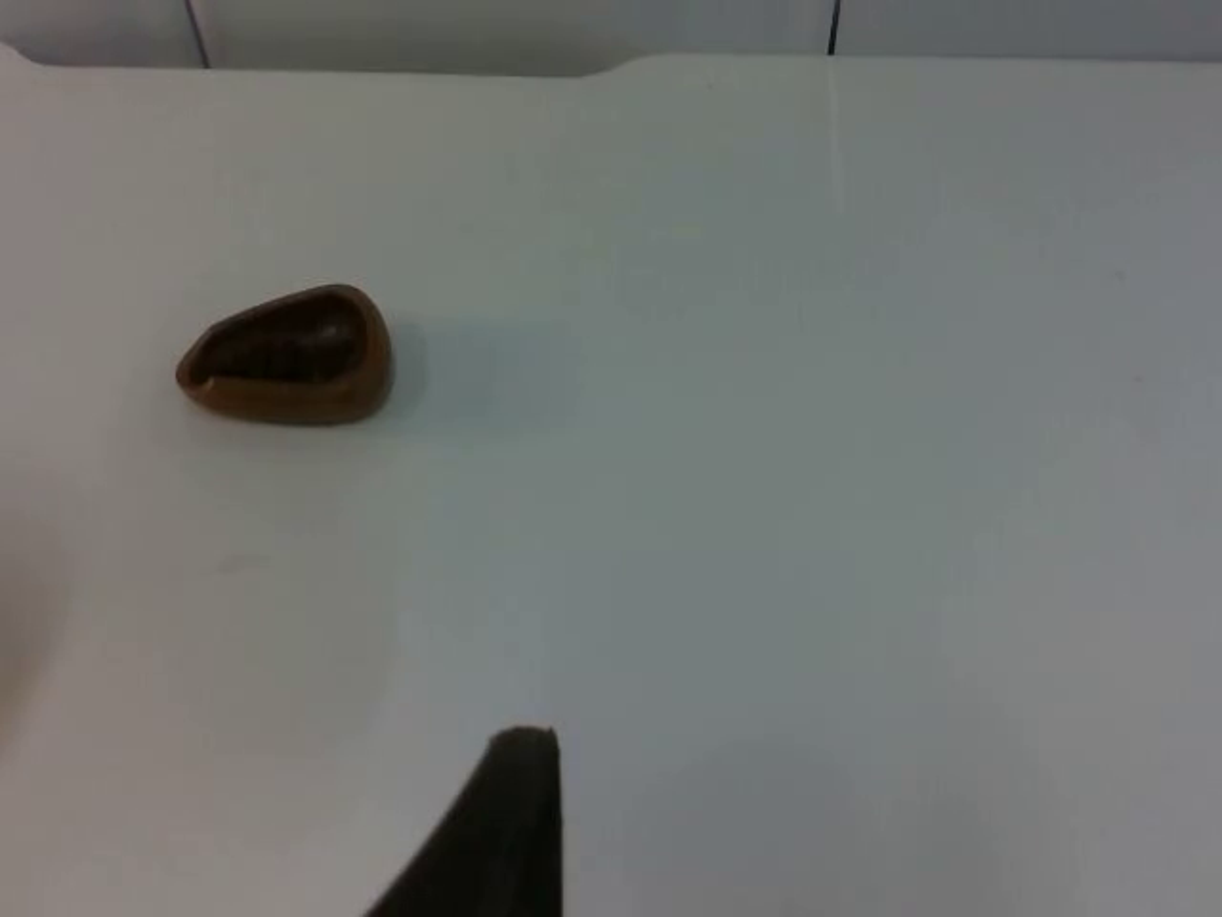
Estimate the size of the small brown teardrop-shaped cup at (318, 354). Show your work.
True size ~ 9.1 cm
Endpoints: (186, 354), (392, 354)
Size in pixels = 392 - 186 = 206 px
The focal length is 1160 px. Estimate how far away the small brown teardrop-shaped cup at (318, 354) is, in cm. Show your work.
Depth = focal length * true size / size in pixels = 1160 * 9.1 / 206 = 51.2 cm
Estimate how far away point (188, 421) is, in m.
0.536
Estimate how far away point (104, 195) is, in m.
0.648
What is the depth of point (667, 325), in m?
0.571
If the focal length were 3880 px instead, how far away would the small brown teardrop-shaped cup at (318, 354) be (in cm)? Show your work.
Depth = focal length * true size / size in pixels = 3880 * 9.1 / 206 = 171.4 cm
